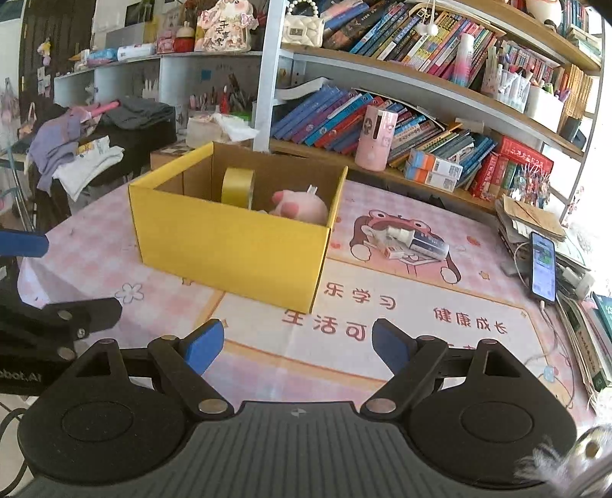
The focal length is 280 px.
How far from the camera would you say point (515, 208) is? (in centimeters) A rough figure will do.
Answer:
Roughly 54 centimeters from the viewpoint.
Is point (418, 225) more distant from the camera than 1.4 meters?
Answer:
No
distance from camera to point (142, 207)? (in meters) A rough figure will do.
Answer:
The camera is 0.30 meters from point (142, 207).
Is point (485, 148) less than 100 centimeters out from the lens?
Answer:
Yes
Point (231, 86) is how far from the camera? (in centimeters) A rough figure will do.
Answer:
92 centimeters, roughly.
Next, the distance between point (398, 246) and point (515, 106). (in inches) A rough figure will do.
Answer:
20 inches or so.
